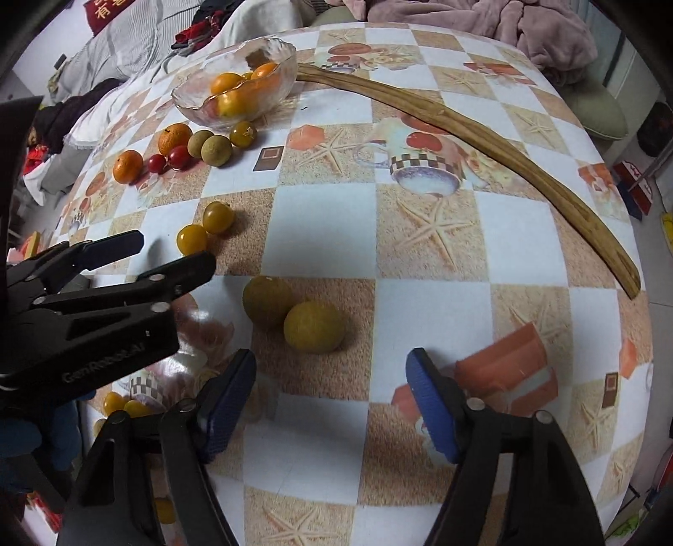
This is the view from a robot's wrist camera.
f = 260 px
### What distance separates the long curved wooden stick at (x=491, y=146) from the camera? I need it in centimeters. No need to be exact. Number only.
14

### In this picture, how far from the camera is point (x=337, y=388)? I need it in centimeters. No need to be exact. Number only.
12

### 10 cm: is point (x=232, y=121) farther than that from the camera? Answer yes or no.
Yes

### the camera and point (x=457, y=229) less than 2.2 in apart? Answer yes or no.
No

